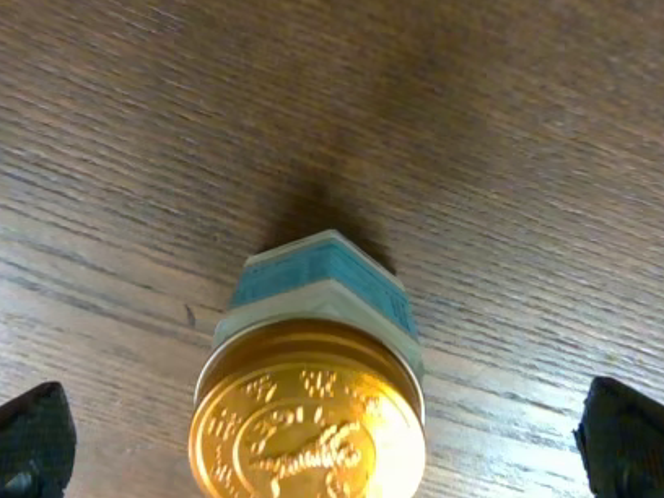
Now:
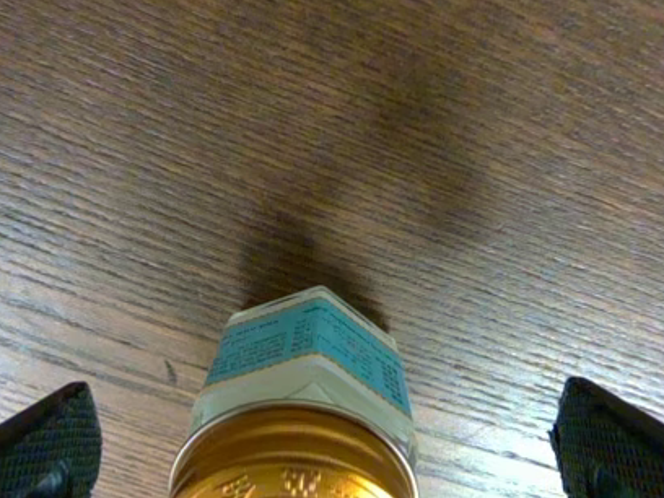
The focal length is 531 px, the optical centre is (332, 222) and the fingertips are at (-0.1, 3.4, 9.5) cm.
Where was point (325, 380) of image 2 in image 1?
[339, 301]
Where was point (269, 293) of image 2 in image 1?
[283, 238]
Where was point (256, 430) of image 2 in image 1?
[276, 339]
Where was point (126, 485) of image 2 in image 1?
[147, 426]
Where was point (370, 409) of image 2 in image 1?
[380, 328]
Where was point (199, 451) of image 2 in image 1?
[223, 361]
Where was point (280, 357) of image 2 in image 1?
[296, 283]
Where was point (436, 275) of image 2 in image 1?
[441, 220]
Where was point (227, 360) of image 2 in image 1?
[245, 291]
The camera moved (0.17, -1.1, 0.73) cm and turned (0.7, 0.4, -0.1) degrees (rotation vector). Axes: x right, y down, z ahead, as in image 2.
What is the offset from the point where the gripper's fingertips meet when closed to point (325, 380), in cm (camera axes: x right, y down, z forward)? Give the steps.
In image 1: (339, 301)
Lens distortion: small
Without the rotation = (339, 301) rotated by (-0.7, -0.4, 0.1) degrees = (335, 308)
Disparity in y = 308 - 380 = -72 px
Pixels from centre = 308 - 222 = 86 px
Depth = (focal length * move down - pixels from centre * move ahead) / disparity = (531 * (-1.1) - 86 * 0.73) / (-72) = (-584.1 - 62.78) / (-72) = -646.88 / (-72) = 9.0 cm
Right of the camera = (x - centre x) * depth / focal length = (325 - 332) * 9.0 / 531 = -0.1 cm
Down from the camera = (y - centre y) * depth / focal length = (380 - 222) * 9.0 / 531 = 2.7 cm
From the fingertips = (right, down, depth) - fingertips = (-0.1, 2.7, 9.0) - (-0.1, 3.4, 9.5) = (0.0, -0.7, -0.5) cm
Between the fingers? yes
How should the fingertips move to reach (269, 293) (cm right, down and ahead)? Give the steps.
In image 1: (283, 238)
Lens distortion: small
Without the rotation = (283, 238) rotated by (-0.7, -0.4, 0.1) degrees = (279, 244)
Disparity in y = 244 - 293 = -49 px
Pixels from centre = 244 - 222 = 22 px
Depth = (focal length * move down - pixels from centre * move ahead) / disparity = (531 * (-1.1) - 22 * 0.73) / (-49) = (-584.1 - 16.06) / (-49) = -600.16 / (-49) = 12.2 cm
Right of the camera = (x - centre x) * depth / focal length = (269 - 332) * 12.2 / 531 = -1.4 cm
Down from the camera = (y - centre y) * depth / focal length = (293 - 222) * 12.2 / 531 = 1.6 cm
From the fingertips = (right, down, depth) - fingertips = (-1.4, 1.6, 12.2) - (-0.1, 3.4, 9.5) = (-1.3, -1.8, 2.7) cm
Between the fingers? no
